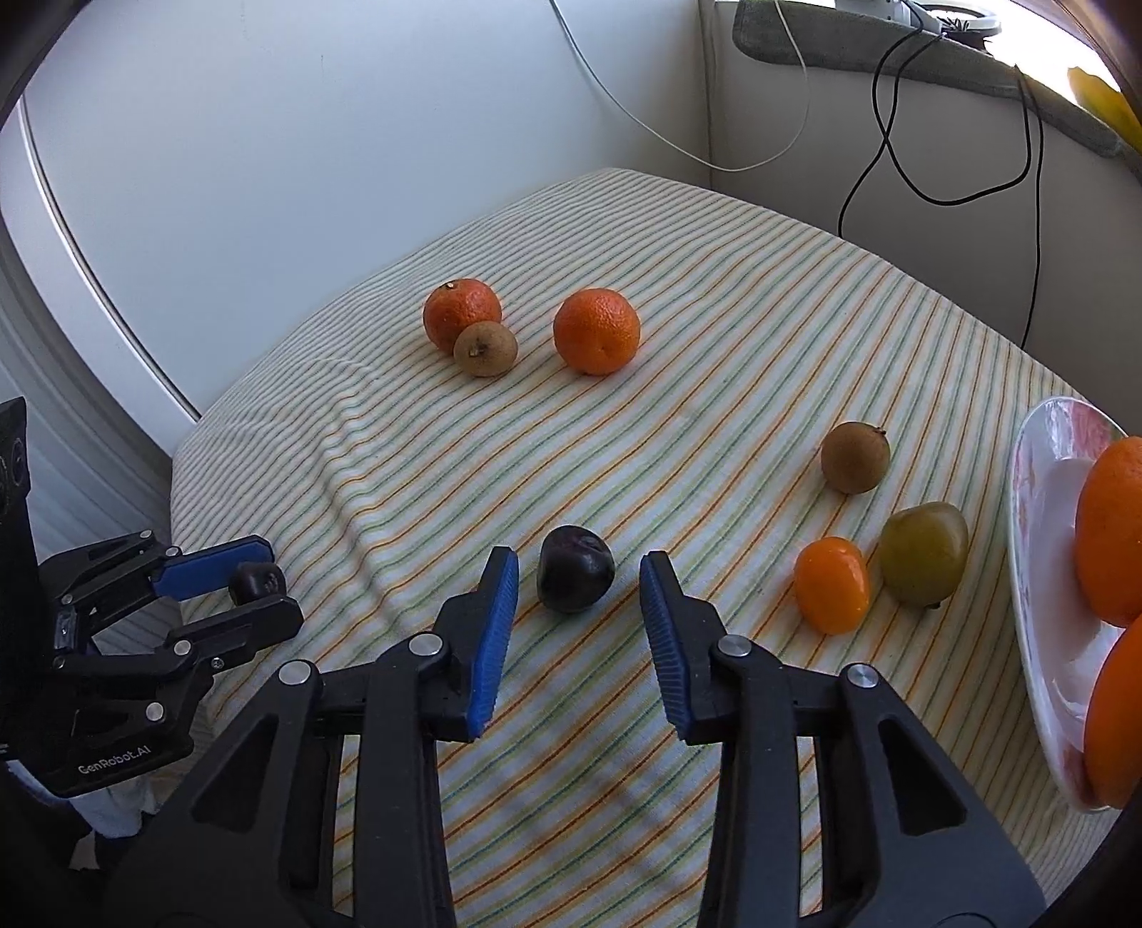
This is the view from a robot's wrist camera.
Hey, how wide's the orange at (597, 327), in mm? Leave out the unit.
36

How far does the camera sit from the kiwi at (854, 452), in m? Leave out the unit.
0.123

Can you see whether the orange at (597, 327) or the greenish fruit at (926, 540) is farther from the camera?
orange

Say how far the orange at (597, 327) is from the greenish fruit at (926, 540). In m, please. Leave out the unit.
0.142

